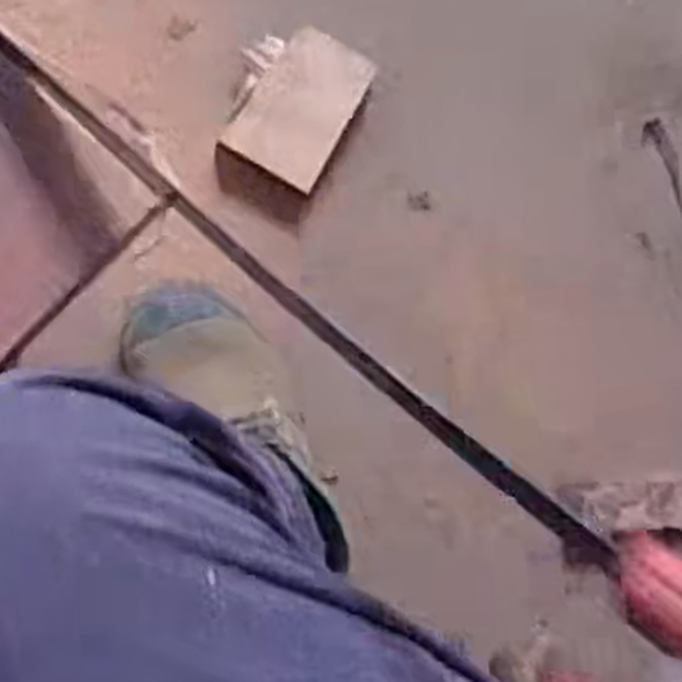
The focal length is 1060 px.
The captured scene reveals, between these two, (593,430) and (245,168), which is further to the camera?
(593,430)

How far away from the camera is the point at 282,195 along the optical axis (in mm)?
792

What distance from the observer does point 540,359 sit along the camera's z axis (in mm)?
877

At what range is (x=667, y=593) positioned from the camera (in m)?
0.286

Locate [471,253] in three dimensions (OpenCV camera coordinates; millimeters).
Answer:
(102, -71, 855)

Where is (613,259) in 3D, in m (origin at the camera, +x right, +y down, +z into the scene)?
(0.213, -0.067, 0.865)

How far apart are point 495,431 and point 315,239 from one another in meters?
0.219

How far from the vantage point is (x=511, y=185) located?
85.0 centimetres

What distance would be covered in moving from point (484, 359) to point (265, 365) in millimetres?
187

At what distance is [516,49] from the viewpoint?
2.723 ft

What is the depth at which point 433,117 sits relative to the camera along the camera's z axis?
81.9cm

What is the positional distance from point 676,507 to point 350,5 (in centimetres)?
44.8

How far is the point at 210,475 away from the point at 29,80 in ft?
0.528

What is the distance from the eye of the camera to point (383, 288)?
32.30 inches

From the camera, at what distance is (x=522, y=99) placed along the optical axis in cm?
83.6

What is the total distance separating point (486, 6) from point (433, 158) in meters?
0.127

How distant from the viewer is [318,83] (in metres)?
0.776

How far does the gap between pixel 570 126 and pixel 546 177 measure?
0.044 metres

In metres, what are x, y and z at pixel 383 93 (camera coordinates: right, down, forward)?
(0.032, -0.190, 0.804)
